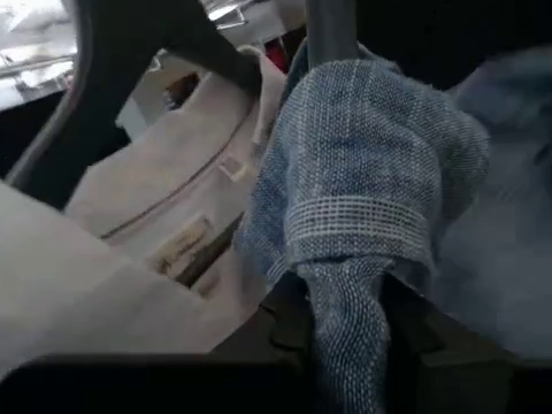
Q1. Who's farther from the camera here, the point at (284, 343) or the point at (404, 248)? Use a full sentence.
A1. Between the point at (284, 343) and the point at (404, 248), the greater distance from the camera belongs to the point at (404, 248).

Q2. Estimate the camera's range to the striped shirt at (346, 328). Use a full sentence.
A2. The distance between the lens and the striped shirt at (346, 328) is 7.2cm.

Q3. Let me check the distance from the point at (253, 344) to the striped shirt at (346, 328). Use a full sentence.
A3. distance from the point at (253, 344) to the striped shirt at (346, 328) is roughly 2.1cm

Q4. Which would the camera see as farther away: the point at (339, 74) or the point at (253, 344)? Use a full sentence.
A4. Of the point at (339, 74) and the point at (253, 344), the more remote from the camera is the point at (339, 74).

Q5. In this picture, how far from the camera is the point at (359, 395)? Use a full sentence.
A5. By my estimate, the point at (359, 395) is 6.9cm from the camera.

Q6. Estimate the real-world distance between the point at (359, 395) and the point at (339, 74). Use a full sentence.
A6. A string stretched from the point at (359, 395) to the point at (339, 74) would measure 7.8cm.

